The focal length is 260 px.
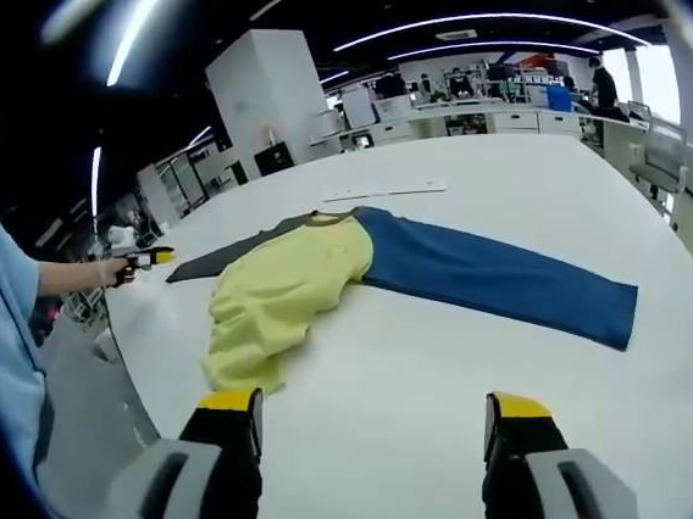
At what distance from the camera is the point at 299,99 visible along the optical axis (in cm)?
269.1

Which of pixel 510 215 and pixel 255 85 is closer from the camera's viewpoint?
pixel 510 215

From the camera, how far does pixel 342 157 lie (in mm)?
1076

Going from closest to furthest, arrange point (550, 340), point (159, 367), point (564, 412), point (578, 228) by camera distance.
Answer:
point (564, 412) → point (550, 340) → point (578, 228) → point (159, 367)

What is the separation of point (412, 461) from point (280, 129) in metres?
3.06

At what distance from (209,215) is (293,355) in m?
1.19

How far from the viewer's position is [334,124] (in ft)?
8.18

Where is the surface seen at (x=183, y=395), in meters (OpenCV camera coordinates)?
(-0.205, 0.162, 0.237)

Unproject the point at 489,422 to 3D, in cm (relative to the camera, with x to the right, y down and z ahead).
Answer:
(5.5, 6.4, 7.5)

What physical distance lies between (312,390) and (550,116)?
2.45m

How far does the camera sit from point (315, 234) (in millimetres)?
456

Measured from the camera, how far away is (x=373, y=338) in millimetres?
231

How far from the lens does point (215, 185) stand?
5131mm

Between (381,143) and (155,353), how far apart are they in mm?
2415

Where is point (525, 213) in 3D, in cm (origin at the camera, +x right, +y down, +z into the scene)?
(25.8, -7.1, 30.6)

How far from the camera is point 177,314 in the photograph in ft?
1.35

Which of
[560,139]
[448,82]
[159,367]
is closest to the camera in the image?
[159,367]

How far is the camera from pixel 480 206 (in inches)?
14.30

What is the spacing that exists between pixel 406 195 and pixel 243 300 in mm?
354

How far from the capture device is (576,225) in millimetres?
242

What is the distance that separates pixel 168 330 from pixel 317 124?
267.2 centimetres

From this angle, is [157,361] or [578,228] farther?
[157,361]

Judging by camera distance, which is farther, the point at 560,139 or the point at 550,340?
the point at 560,139
